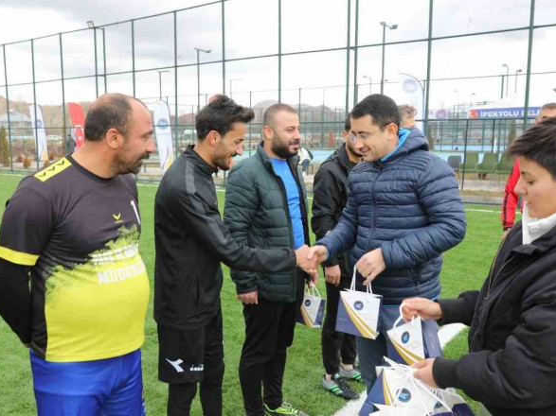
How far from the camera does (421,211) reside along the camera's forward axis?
104 inches

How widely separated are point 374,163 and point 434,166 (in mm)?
303

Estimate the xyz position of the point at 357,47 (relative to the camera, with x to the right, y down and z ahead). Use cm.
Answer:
(200, -408, 1320)

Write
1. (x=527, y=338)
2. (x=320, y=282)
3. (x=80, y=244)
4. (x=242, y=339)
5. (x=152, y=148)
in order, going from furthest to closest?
1. (x=320, y=282)
2. (x=242, y=339)
3. (x=152, y=148)
4. (x=80, y=244)
5. (x=527, y=338)

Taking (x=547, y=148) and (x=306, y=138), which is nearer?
(x=547, y=148)

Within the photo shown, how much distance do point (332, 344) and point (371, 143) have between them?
5.46 feet

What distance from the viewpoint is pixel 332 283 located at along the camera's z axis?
3.60 meters

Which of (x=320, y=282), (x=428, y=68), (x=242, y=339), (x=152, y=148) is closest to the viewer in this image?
(x=152, y=148)

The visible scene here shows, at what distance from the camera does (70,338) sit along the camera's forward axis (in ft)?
6.80

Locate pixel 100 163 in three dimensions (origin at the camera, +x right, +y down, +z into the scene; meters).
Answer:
(-0.77, -0.20, 2.16)

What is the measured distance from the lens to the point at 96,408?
2148 millimetres

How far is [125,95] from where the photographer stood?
2.26 m

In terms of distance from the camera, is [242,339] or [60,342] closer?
[60,342]

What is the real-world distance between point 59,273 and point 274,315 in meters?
1.46

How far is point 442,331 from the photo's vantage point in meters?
4.63

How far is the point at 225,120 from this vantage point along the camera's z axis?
274 cm

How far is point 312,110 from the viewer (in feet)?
75.5

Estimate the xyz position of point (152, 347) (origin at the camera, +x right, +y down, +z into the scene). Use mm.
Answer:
(-1078, 1193, 4302)

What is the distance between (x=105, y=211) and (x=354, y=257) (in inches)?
54.9

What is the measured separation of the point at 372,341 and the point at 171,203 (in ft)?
4.39

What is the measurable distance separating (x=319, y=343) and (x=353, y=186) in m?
2.10

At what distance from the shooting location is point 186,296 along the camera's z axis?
258cm
